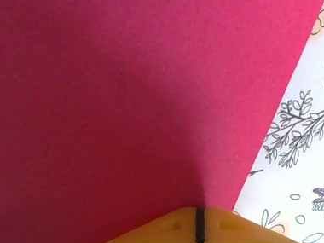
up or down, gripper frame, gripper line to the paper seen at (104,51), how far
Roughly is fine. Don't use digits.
Up by fifty-two millimetres
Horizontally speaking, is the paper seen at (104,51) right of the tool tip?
No
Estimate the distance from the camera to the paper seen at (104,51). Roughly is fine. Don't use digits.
Sixty-six millimetres
